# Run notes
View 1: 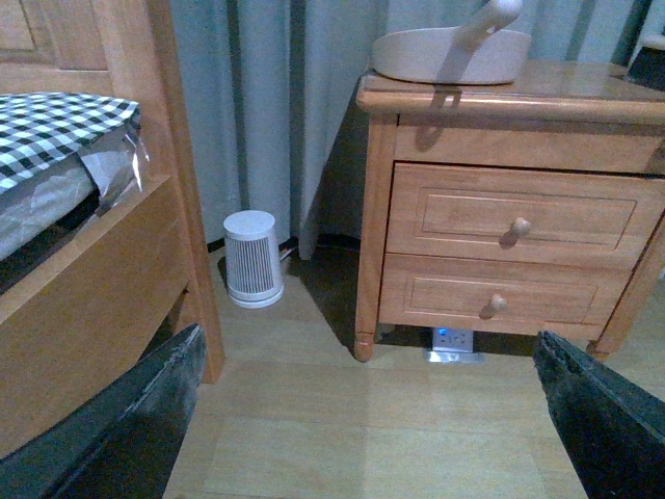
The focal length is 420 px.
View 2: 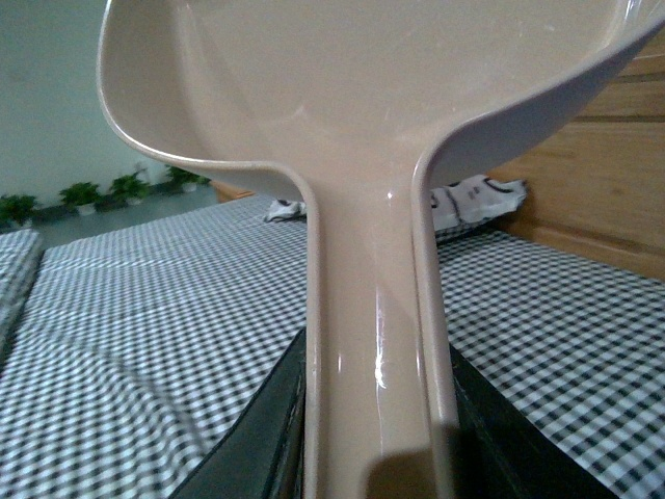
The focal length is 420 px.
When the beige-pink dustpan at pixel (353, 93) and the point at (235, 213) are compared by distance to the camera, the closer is the beige-pink dustpan at pixel (353, 93).
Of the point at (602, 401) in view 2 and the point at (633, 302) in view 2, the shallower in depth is the point at (602, 401) in view 2.
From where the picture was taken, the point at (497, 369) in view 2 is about 20.7 inches away.
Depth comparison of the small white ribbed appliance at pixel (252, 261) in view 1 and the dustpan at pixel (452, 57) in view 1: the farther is the small white ribbed appliance.
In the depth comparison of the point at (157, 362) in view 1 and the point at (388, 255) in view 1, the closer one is the point at (157, 362) in view 1.
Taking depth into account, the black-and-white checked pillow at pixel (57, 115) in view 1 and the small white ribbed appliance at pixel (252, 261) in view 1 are 20.3 inches apart.
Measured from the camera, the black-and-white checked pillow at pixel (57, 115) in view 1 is 15.5 inches away.
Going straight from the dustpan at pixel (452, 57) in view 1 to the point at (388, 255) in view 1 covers 11.5 inches.
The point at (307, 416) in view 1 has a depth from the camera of 27.6 inches.
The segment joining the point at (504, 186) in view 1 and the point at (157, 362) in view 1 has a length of 22.4 inches.
